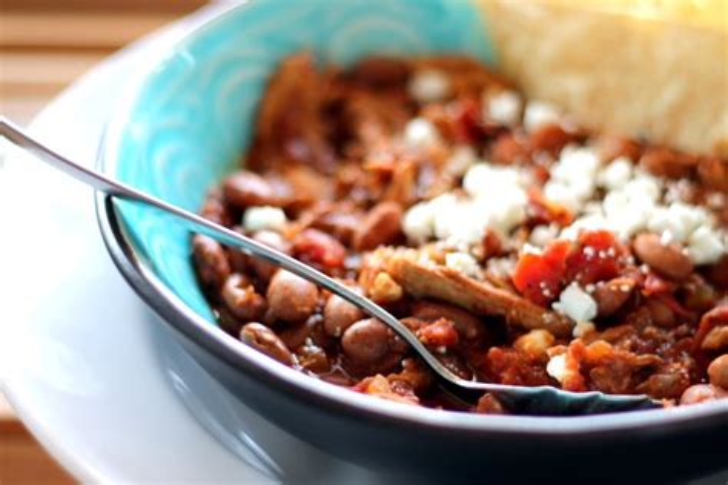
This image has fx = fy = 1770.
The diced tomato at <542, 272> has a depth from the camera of 0.372 m.
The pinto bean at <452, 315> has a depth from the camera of 0.368 m.
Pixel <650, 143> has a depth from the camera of 0.437 m.
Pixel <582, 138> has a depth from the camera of 0.439 m.
